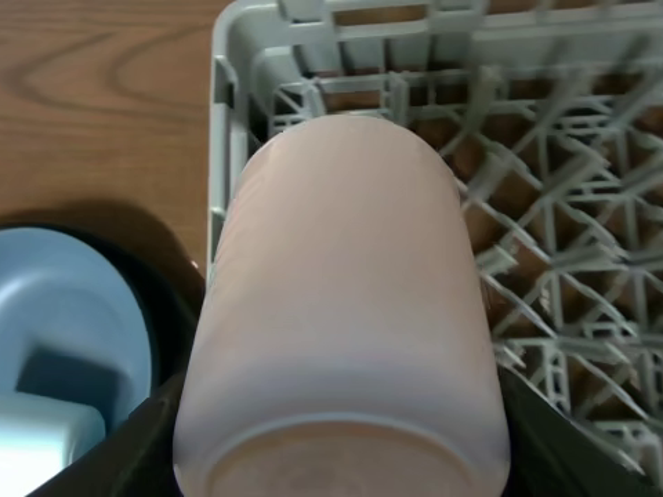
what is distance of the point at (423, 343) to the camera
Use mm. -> 72 mm
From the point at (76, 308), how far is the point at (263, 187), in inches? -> 12.6 in
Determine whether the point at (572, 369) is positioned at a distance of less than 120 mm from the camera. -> nope
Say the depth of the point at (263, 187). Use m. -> 0.104 m
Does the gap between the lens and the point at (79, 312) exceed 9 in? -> yep
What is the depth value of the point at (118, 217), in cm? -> 37.1 cm
